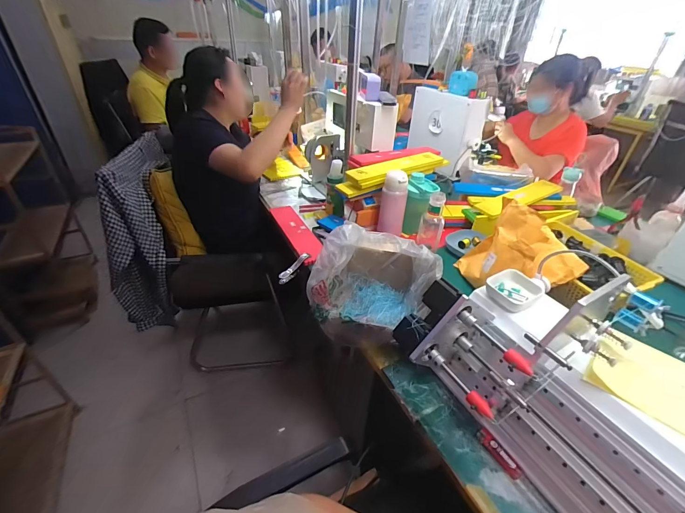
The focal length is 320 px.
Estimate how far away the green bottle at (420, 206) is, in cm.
104.5
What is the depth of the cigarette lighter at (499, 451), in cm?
52.6
